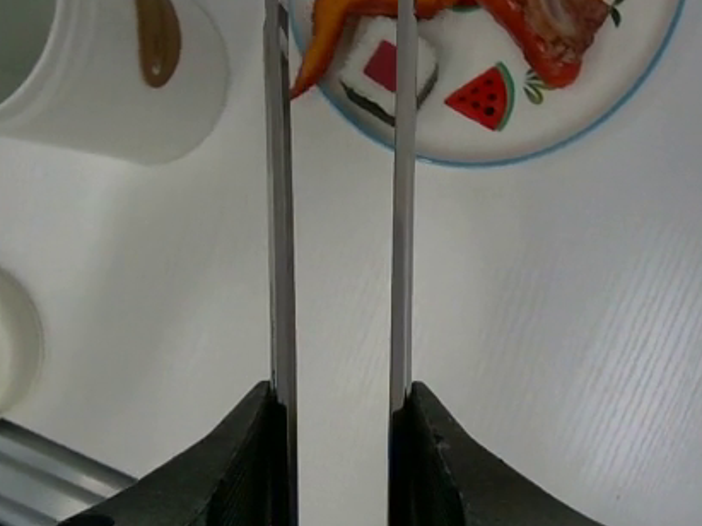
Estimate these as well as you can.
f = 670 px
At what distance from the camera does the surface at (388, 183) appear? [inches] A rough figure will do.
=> Close to 15 inches.
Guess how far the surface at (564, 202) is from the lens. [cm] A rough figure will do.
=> 36 centimeters from the camera.
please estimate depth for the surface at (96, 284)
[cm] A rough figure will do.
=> I'd say 43 centimeters.
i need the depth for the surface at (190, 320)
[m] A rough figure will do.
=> Around 0.41 meters.
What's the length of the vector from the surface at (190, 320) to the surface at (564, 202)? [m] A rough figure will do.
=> approx 0.23 meters
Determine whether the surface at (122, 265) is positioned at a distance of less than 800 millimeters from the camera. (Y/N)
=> Y
